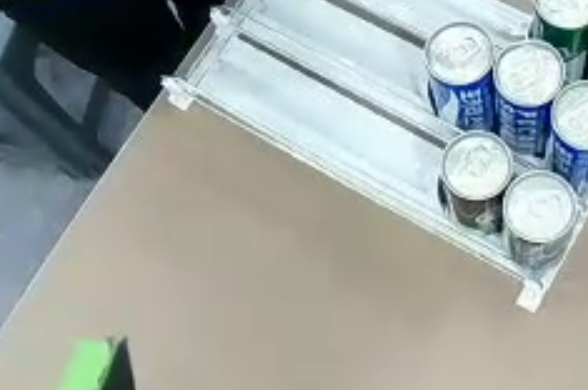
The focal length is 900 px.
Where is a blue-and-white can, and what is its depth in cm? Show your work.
Position in the image: (459, 56)
Edges: (429, 77), (491, 77)
Size in pixels = 491 - 429 = 62 px
Real size ~ 4.5 cm
Depth = focal length * real size / size in pixels = 900 * 4.5 / 62 = 65.3 cm
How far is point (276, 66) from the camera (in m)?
0.815
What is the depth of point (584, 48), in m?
0.684
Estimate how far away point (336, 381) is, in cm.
70.5
